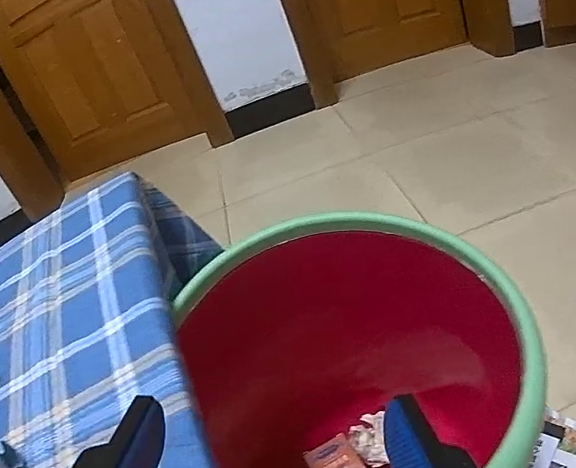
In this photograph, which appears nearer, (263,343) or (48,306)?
(48,306)

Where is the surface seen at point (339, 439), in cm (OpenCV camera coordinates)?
(5.1, 19.3, 40.2)

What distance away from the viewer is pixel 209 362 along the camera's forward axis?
330mm

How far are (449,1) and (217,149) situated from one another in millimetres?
1306

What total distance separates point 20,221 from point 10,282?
69.03 inches

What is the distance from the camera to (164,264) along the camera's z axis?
36.0 cm

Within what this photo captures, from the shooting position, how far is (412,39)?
197.3 centimetres

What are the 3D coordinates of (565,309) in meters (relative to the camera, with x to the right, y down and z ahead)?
(0.554, 0.134, 0.785)

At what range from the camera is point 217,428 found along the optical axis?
0.338m

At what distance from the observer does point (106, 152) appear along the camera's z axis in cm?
204.3

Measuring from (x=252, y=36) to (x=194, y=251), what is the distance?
4.383 feet

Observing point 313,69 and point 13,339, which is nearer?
point 13,339

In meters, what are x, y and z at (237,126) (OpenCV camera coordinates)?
(-0.200, -0.436, 1.818)

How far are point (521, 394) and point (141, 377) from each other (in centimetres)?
19.5

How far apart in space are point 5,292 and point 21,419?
0.566ft

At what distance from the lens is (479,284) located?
0.855 ft

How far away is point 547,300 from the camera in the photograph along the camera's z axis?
2.687 feet

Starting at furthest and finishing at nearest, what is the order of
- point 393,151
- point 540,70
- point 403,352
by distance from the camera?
point 540,70, point 393,151, point 403,352

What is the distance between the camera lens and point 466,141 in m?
1.349

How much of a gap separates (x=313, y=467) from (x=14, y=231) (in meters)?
1.969

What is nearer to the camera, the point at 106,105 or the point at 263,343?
the point at 263,343

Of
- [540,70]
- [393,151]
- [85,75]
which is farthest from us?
[85,75]

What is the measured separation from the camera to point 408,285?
324 mm
